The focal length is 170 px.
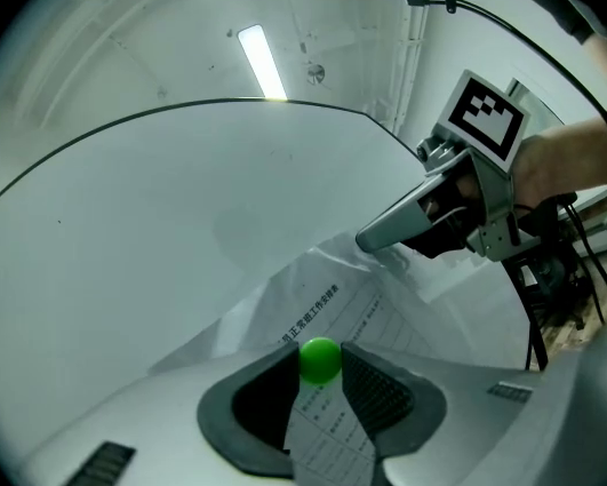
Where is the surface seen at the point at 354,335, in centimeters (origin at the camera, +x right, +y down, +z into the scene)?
(4.4, 8.0, 13.2)

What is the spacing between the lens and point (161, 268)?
0.125m

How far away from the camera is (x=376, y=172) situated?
29.5 cm

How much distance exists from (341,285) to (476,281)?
280 millimetres

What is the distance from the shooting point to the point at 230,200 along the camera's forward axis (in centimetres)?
17.8

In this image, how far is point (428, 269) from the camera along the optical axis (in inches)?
7.80

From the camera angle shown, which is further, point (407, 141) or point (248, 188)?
point (407, 141)

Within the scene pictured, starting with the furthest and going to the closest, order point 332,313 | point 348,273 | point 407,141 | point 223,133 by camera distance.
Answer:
1. point 407,141
2. point 223,133
3. point 348,273
4. point 332,313

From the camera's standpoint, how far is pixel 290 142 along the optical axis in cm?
27.2

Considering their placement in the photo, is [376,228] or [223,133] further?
[223,133]

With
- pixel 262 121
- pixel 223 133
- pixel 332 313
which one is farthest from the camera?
pixel 262 121

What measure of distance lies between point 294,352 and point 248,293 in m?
0.062

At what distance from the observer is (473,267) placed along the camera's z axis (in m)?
0.236

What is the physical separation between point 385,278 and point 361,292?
0.038m

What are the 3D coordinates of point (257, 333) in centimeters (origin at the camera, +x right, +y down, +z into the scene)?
(-3.5, 6.7, 11.8)

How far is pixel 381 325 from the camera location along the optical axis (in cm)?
14.2

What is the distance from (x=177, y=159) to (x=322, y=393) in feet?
0.991

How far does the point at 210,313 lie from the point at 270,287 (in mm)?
51

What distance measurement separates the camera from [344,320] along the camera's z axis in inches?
5.43

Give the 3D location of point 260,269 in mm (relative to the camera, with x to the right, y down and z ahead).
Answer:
(-38, 22, 146)

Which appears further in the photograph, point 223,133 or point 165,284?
point 223,133

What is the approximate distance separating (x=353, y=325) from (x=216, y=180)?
213 mm

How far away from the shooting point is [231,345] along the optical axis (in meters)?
0.109
